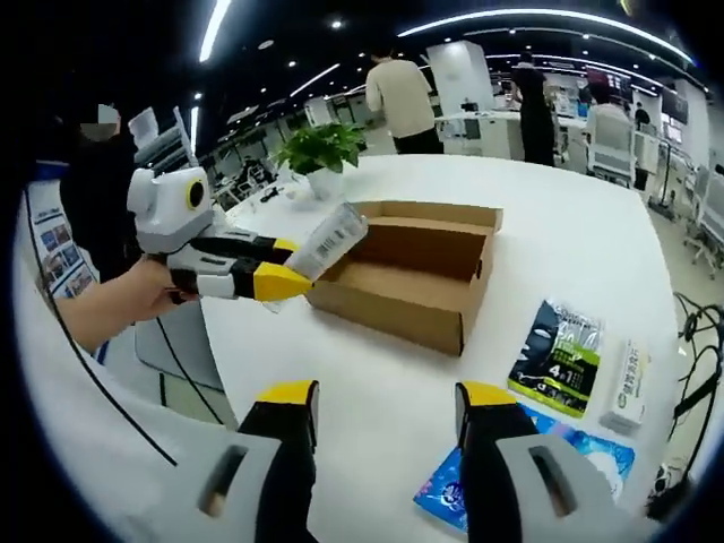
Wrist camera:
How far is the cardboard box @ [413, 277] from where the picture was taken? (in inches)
16.7 inches

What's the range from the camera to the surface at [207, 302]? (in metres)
0.569 metres

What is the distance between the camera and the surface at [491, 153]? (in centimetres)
261.8 centimetres

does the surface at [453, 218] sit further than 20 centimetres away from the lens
yes

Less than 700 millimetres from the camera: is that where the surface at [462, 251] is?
yes

